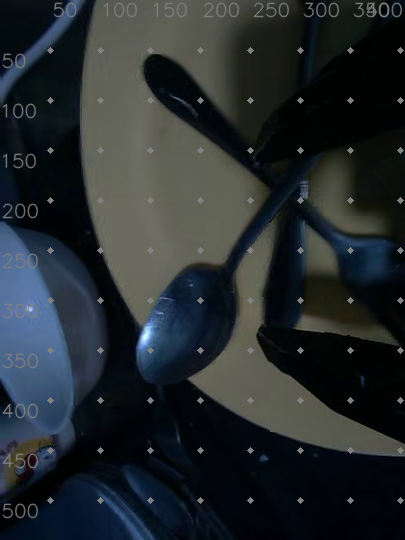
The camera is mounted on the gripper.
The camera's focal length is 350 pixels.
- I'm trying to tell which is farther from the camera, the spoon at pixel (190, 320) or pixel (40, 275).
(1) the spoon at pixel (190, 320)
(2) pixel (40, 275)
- 2
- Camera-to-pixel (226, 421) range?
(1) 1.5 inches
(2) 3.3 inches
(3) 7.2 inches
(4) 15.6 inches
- 3
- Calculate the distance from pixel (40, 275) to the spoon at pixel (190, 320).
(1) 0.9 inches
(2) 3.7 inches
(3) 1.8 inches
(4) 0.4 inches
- 2
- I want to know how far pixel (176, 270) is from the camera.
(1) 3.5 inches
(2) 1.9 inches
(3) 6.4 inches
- 3
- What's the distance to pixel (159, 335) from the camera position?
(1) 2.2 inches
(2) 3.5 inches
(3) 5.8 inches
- 3
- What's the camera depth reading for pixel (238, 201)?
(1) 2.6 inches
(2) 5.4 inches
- 2
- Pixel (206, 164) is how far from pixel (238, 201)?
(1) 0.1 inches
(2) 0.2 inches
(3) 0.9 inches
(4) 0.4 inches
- 3
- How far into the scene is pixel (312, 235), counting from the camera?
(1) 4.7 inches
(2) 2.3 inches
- 1
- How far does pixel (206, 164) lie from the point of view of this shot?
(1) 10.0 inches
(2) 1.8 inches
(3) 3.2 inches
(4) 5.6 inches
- 4
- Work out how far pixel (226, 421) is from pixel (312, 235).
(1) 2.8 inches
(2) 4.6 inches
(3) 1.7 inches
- 2
